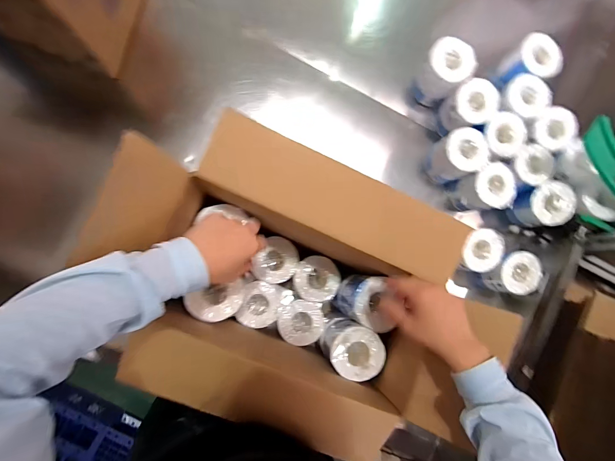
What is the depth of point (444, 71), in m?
0.688
